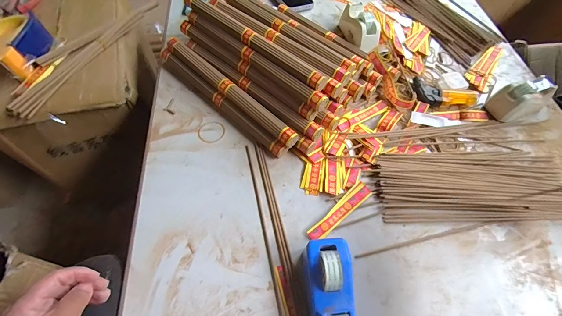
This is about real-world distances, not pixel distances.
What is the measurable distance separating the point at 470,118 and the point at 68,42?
32.77 inches

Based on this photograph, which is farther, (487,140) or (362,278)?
(487,140)

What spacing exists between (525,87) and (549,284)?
331 millimetres

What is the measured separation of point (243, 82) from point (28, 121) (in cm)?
39.6

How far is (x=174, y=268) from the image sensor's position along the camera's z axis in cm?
38.8

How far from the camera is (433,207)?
436 millimetres

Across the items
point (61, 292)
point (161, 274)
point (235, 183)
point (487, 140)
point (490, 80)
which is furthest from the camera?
point (490, 80)

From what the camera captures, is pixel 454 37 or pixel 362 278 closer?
pixel 362 278

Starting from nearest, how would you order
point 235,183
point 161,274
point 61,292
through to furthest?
point 61,292
point 161,274
point 235,183

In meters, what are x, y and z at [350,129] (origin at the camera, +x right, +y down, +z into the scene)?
(0.123, -0.050, 0.503)

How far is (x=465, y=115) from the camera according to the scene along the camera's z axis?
0.526 metres

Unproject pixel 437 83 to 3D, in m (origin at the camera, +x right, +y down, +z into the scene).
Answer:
(0.325, -0.155, 0.580)

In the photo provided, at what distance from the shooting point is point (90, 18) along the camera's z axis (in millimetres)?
727

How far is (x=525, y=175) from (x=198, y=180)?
0.534 meters

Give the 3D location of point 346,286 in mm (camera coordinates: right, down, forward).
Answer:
(78, 153, 342)

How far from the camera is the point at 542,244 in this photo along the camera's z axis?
16.27 inches

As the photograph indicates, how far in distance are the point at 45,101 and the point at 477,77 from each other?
85.1 cm

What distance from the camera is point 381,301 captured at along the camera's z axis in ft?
1.209

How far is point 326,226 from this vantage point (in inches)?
16.31

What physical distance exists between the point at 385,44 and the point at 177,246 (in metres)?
0.552

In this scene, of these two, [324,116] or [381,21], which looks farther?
[381,21]

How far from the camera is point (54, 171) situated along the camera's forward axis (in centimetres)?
69.7

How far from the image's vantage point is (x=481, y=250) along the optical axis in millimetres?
408
